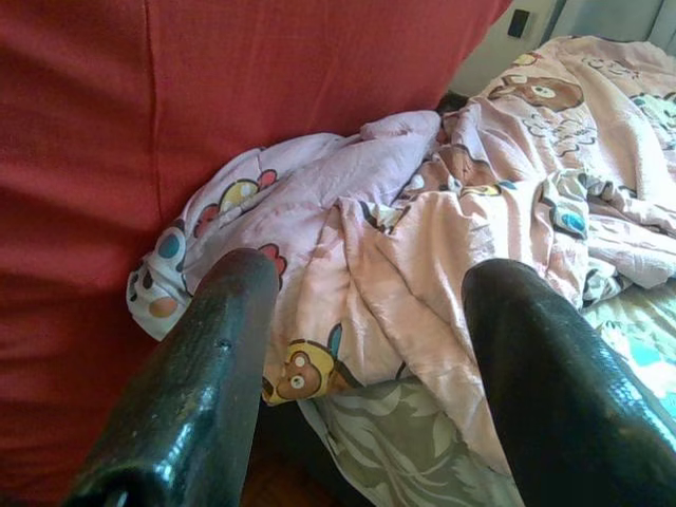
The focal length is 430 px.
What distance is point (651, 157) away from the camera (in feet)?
2.415

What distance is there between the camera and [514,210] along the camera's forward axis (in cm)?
49.0

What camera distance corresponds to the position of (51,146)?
31.4 centimetres

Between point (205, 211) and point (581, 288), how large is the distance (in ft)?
1.367

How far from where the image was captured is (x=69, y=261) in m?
0.399

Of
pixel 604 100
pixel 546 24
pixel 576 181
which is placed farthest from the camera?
pixel 546 24

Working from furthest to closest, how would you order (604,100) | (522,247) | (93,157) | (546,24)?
1. (546,24)
2. (604,100)
3. (522,247)
4. (93,157)

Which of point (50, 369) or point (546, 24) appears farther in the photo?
point (546, 24)

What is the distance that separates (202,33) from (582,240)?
45.1 centimetres

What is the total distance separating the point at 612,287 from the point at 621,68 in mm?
860

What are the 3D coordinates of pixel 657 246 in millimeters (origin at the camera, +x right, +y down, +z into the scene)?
(403, -17, 535)

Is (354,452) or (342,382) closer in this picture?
(342,382)

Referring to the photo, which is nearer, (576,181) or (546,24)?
(576,181)

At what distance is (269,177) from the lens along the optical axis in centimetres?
52.3

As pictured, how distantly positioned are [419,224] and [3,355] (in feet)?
1.411

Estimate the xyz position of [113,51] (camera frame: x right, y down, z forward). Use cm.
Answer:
(-15.7, -14.5, 29.1)

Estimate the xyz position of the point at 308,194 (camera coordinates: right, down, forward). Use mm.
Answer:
(-38, -77, 514)

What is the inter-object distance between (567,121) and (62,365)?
0.903 meters

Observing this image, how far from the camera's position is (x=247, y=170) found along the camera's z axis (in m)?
0.511

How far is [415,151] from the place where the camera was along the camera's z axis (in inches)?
24.26

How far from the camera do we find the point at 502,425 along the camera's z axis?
0.082 metres

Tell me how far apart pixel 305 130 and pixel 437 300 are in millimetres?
318

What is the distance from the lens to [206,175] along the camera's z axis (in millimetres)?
497
